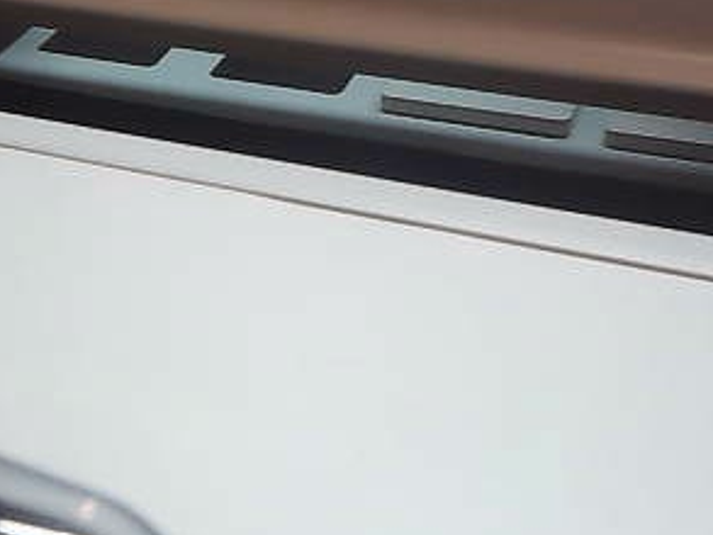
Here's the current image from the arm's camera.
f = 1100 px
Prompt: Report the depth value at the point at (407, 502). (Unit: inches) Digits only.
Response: 7.9

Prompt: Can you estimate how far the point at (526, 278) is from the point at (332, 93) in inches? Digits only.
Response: 3.7

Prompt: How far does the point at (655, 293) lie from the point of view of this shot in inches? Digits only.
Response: 9.5

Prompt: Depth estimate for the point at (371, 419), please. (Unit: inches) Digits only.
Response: 8.5

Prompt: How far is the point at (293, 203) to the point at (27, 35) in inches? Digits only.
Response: 5.1

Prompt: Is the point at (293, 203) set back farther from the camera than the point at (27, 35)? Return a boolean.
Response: false

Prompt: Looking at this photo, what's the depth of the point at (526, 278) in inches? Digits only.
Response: 9.7

